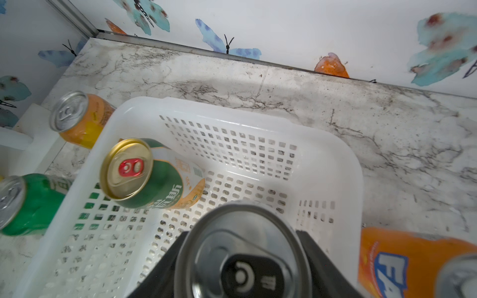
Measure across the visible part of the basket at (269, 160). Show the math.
True size ≈ 26.4 cm
Opposite edges: (65, 197), (362, 197)
Size in the image = 362 - 65 = 297 px
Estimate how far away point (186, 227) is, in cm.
24.0
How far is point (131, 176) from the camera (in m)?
0.149
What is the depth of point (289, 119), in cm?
26.7
